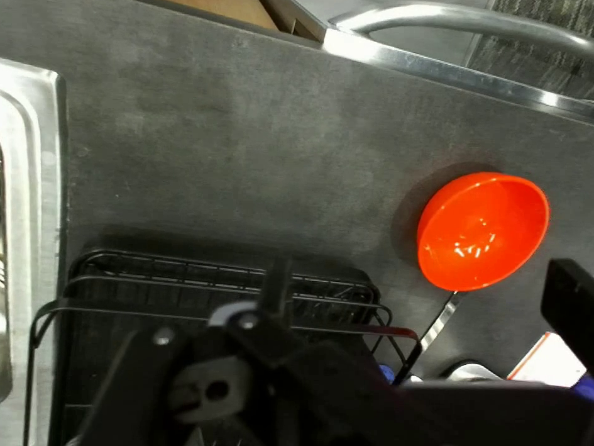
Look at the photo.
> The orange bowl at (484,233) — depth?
around 48.4 cm
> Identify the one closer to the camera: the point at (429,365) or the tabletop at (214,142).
the tabletop at (214,142)
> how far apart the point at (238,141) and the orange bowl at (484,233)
around 27.8 cm
